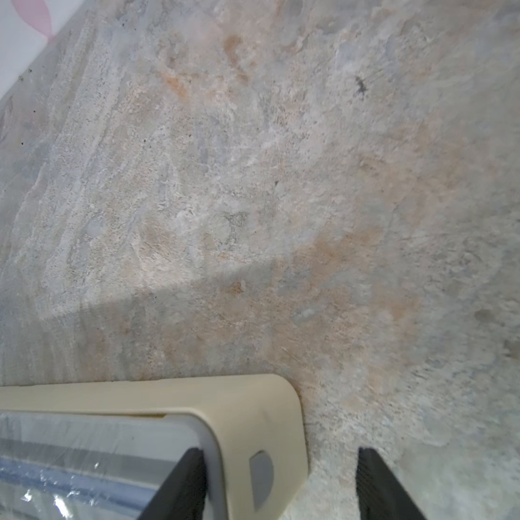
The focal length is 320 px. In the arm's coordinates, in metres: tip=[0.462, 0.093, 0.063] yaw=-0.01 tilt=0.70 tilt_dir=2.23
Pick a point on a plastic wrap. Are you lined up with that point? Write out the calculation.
Plastic wrap: at (31, 488)
Spot straight below the gripper: (344, 415)
Offset right in the image ~ -0.126 m
Offset up in the image ~ -0.032 m
Image right, in the arm's axes = (cos(yaw), sin(yaw)) = (cos(-0.01), sin(-0.01)) = (1.000, -0.010)
Image up, in the arm's axes = (-sin(yaw), cos(yaw)) = (0.010, 1.000)
Move = offset right * image right + offset up * image up = -0.126 * (1.000, -0.010) + (-0.032) * (0.010, 1.000) = (-0.126, -0.031) m
Goal = tip + move = (0.462, 0.093) + (-0.126, -0.031) = (0.336, 0.062) m
Length of the move = sqrt((-0.126)**2 + (-0.031)**2) = 0.130 m
Lined up (within 0.02 m)? 0.130 >= 0.02, so no
